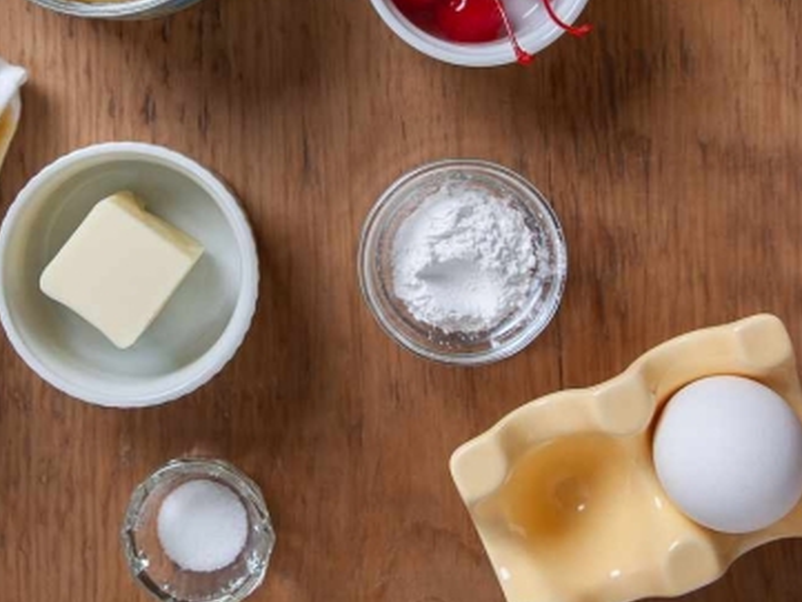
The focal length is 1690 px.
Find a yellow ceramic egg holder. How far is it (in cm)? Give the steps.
Pixel: (609, 489)
Endpoints: (489, 556), (800, 392)
Size in pixels = sqrt((800 - 489)**2 + (556 - 392)**2) = 352 px
True size ~ 9.5 cm
Distance from the camera = focal length * true size / size in pixels = 1690 * 9.5 / 352 = 45.6 cm
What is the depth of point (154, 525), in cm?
49.2
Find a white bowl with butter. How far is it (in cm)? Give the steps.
Pixel: (185, 309)
Endpoints: (29, 181), (221, 369)
Size in pixels = sqrt((221 - 29)**2 + (369 - 181)**2) = 269 px
True size ~ 7.7 cm
Distance from the camera = focal length * true size / size in pixels = 1690 * 7.7 / 269 = 48.4 cm
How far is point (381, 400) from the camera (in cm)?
48.7
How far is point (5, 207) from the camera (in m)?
0.492
